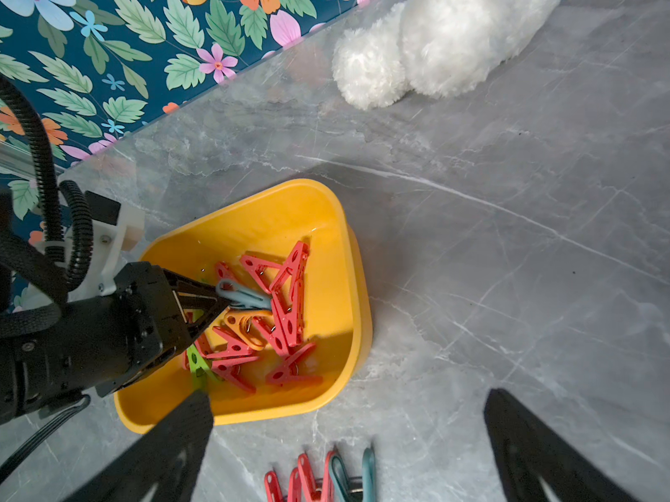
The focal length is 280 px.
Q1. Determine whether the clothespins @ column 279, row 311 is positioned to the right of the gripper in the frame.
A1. no

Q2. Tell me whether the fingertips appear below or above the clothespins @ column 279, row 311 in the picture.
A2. below

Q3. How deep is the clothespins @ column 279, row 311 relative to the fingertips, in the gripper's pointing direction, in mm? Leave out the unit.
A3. 151

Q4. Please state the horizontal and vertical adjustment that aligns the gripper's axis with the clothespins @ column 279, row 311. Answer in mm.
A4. left by 60 and down by 85

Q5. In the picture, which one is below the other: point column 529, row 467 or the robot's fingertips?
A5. point column 529, row 467

